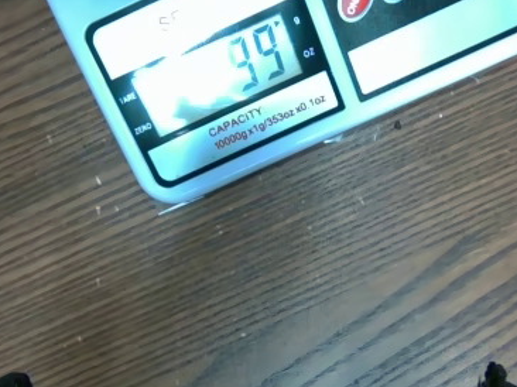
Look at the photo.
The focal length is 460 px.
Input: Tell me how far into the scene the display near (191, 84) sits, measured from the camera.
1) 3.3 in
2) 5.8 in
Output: 2
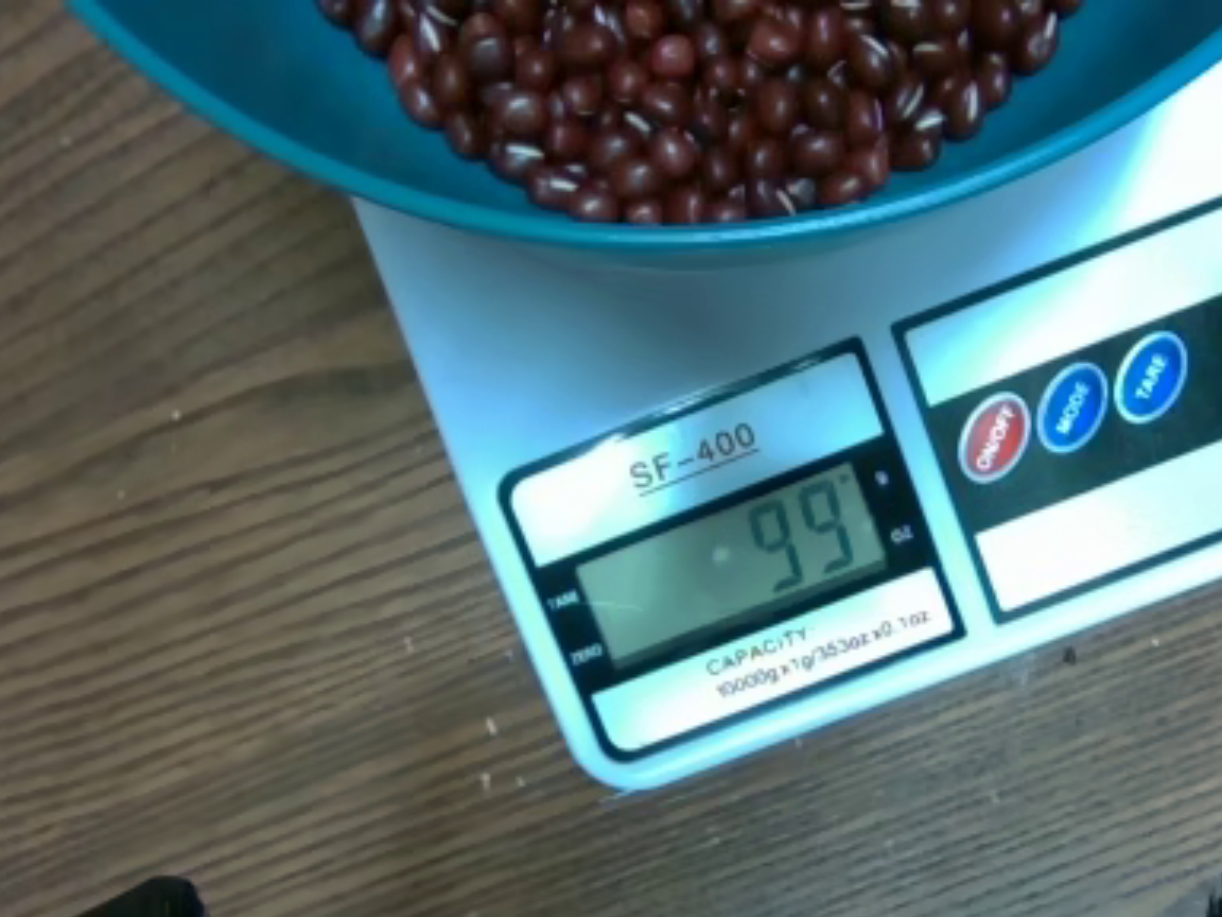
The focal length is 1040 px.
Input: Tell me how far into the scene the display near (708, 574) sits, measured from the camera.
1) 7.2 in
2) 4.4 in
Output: 1
